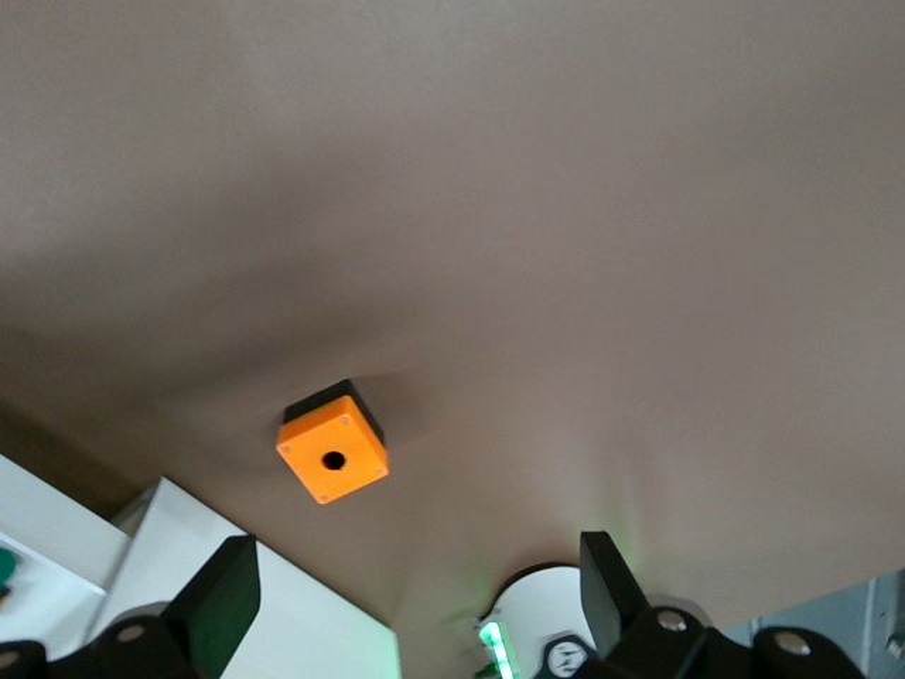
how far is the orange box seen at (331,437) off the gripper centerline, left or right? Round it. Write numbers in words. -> Four inches to the left.
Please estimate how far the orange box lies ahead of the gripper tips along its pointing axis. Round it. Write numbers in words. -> Twelve inches.
